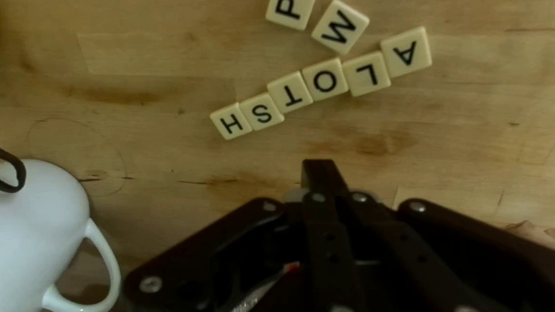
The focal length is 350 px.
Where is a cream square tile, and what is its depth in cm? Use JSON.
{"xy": [342, 24], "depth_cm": 15.5}
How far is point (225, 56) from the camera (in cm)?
17.8
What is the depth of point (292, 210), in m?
0.127
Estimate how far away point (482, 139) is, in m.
0.185
